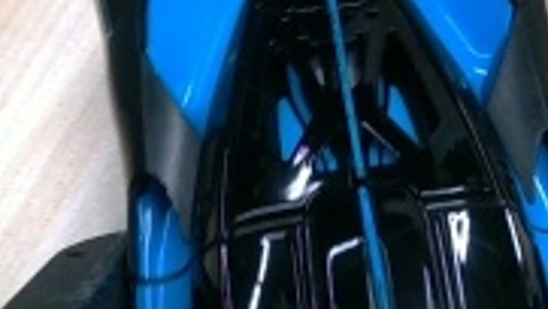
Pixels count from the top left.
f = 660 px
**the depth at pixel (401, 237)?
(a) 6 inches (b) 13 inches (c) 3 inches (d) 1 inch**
c

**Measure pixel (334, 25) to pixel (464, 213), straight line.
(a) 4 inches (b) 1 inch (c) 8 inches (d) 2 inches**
b

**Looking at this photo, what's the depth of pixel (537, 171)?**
3 inches

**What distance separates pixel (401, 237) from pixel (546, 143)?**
1 inch

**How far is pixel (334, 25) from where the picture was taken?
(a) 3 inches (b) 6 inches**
a

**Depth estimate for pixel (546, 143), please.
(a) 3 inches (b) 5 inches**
a

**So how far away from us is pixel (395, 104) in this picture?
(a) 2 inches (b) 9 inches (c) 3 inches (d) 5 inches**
c

